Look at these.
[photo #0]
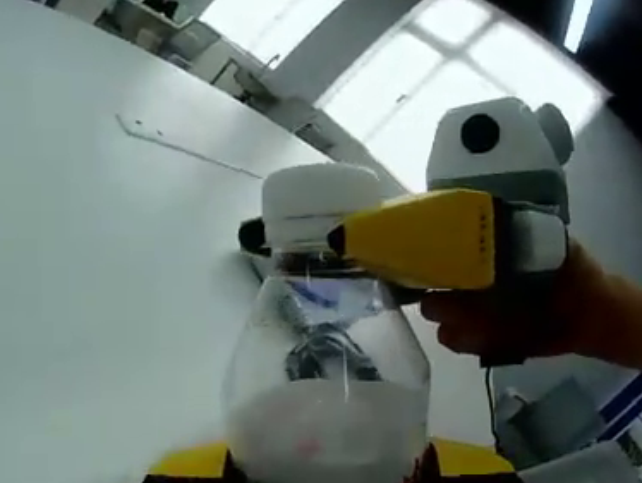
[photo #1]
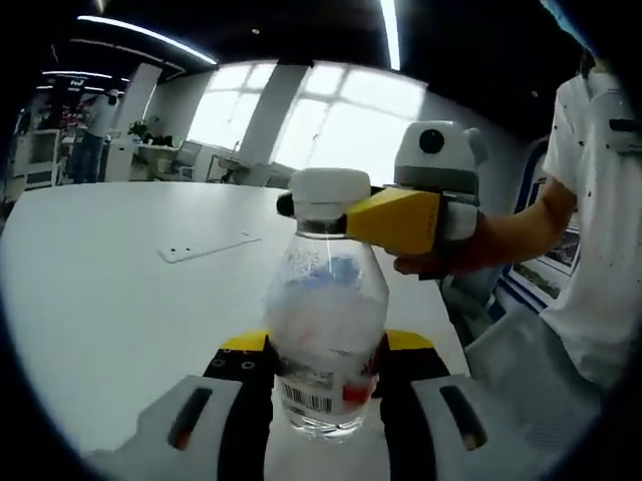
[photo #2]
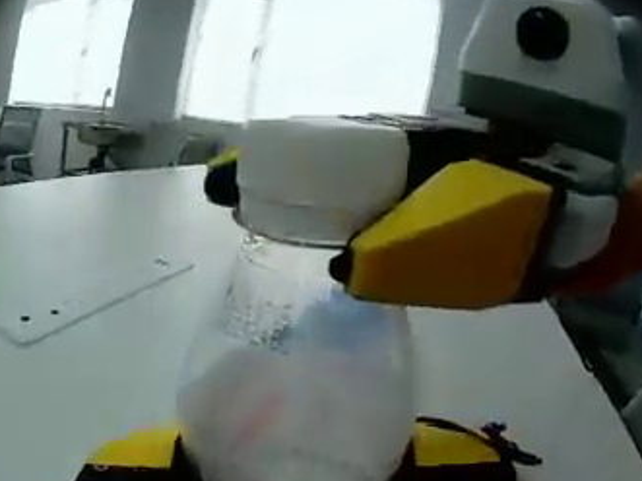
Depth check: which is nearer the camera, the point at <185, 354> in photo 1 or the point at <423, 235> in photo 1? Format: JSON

{"estimate": "point at <423, 235> in photo 1"}

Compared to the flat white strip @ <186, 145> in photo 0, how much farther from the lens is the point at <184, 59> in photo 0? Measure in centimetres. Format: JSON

{"estimate_cm": 219.2}

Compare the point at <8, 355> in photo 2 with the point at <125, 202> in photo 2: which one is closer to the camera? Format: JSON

{"estimate": "point at <8, 355> in photo 2"}

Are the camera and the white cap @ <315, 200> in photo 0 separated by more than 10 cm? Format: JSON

{"estimate": false}

